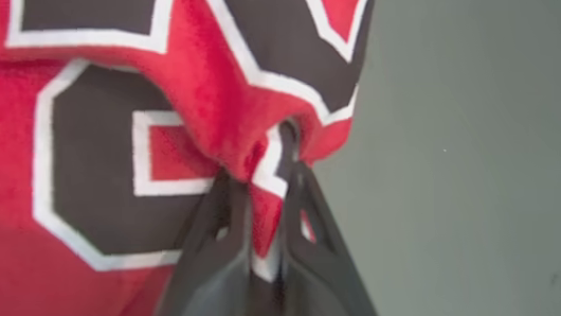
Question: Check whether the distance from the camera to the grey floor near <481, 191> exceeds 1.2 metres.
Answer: no

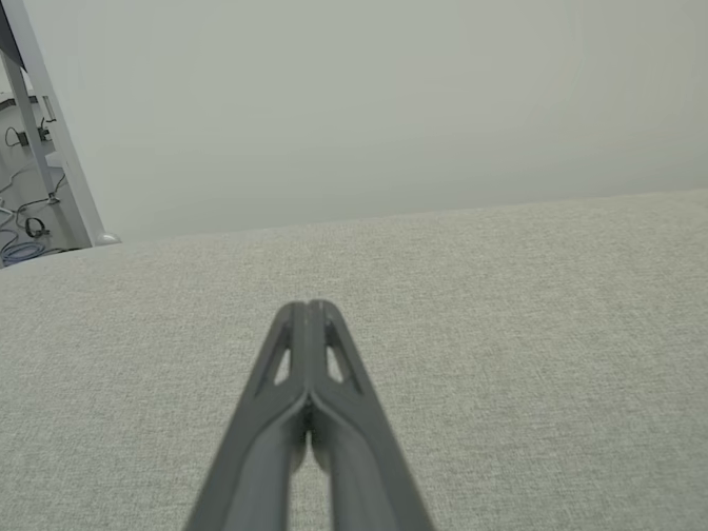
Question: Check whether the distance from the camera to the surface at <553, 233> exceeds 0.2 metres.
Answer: yes

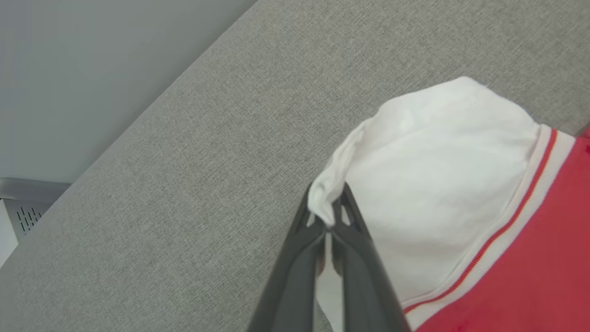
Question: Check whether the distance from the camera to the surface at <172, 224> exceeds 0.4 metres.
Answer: no

